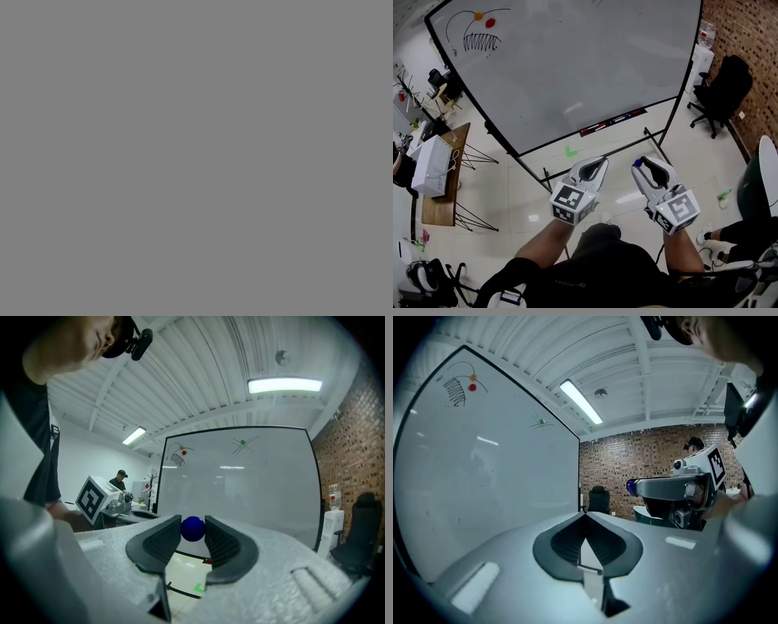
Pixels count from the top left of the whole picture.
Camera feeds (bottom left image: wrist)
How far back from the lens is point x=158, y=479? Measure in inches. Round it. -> about 27 inches
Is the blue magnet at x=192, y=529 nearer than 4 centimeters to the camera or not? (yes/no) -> no
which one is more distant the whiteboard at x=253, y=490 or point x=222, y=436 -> point x=222, y=436
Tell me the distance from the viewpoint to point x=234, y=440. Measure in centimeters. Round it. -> about 57 centimeters
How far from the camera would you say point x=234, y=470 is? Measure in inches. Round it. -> about 21 inches
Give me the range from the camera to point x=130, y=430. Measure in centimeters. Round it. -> about 229 centimeters
